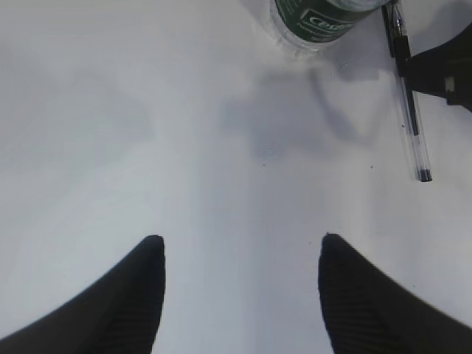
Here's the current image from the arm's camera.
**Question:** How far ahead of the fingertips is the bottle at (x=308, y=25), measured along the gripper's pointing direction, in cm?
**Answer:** 13.4

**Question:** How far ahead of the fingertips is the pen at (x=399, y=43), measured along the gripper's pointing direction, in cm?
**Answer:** 18.9

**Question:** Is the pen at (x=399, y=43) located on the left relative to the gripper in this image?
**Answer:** no

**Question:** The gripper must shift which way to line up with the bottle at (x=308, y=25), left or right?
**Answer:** right

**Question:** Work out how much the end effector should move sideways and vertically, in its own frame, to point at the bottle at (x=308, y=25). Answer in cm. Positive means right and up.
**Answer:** [4.0, 7.2]

